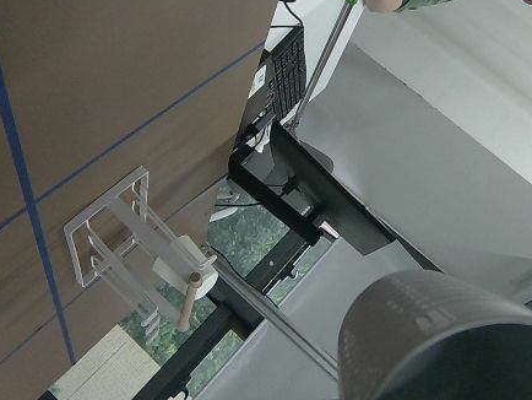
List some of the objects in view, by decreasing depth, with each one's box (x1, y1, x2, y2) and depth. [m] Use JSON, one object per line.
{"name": "black keyboard", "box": [268, 26, 306, 120], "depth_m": 1.451}
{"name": "black computer monitor", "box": [229, 121, 395, 255], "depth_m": 1.320}
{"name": "white rack", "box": [64, 167, 218, 341], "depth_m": 0.735}

